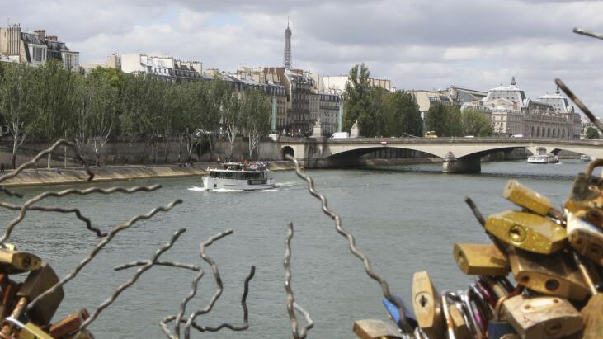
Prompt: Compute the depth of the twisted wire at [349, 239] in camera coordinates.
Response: Approximately 113.4 cm.

